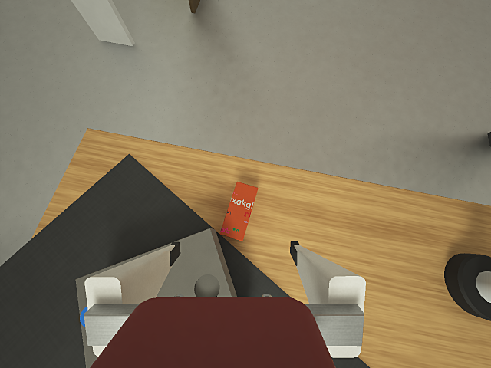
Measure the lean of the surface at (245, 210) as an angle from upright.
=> 90°
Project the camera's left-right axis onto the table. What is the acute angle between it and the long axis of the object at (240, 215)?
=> 73°
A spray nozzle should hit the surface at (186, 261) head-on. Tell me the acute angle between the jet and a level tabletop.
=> 90°
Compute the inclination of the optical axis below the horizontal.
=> 73°
